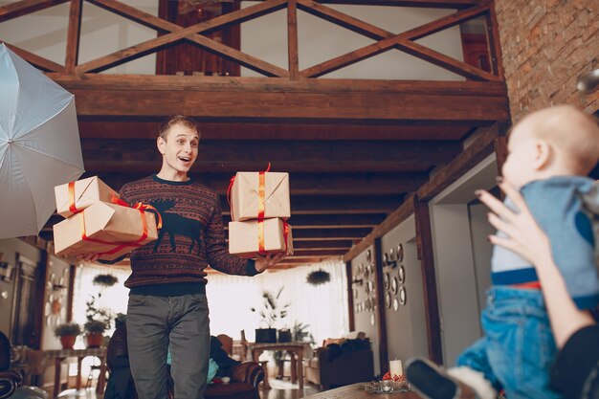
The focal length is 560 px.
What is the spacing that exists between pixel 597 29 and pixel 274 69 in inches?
81.7

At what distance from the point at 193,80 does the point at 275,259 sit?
7.74 ft

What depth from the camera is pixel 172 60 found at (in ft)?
17.8

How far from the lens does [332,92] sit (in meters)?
4.06

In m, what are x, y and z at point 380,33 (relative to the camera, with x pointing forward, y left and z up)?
(4.23, -0.61, 1.26)

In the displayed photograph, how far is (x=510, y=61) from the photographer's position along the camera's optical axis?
418 cm

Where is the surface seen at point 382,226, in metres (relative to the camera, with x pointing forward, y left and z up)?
(8.69, -1.29, -0.42)

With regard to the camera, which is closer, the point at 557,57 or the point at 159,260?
the point at 159,260

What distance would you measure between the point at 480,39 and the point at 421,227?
7.12ft

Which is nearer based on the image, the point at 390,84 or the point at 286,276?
the point at 390,84

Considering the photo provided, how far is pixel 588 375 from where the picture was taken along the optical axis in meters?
0.86

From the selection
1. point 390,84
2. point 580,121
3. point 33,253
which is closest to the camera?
point 580,121

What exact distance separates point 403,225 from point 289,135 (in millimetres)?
3186

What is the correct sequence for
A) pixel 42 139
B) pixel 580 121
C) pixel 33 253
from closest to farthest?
pixel 580 121, pixel 42 139, pixel 33 253

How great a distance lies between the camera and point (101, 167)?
5.79 metres

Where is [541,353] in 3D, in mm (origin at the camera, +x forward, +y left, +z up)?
(960, -416, -265)

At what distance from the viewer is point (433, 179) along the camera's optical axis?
6121 mm

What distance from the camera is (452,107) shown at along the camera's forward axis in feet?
13.6

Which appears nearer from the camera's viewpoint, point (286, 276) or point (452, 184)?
point (452, 184)

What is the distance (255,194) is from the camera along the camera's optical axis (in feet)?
6.32

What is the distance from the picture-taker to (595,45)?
308 centimetres

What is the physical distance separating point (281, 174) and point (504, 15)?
3.13 meters

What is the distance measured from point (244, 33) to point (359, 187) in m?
2.28
